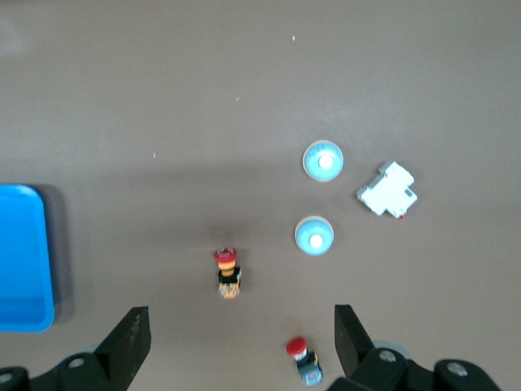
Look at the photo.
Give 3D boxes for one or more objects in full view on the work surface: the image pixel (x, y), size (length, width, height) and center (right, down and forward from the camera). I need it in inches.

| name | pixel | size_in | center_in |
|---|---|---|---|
| blue round container | [322, 160] | [2.4, 2.3, 1.6] | [3.9, -2.1, 19.4] |
| blue round container | [314, 235] | [2.4, 2.3, 1.2] | [3.5, 2.7, 20.4] |
| toy figure | [229, 274] | [3.2, 1.4, 1.2] | [-2.1, 5.2, 21.1] |
| toy figure | [308, 367] | [3.1, 1.5, 1.2] | [3.1, 11.4, 21.7] |

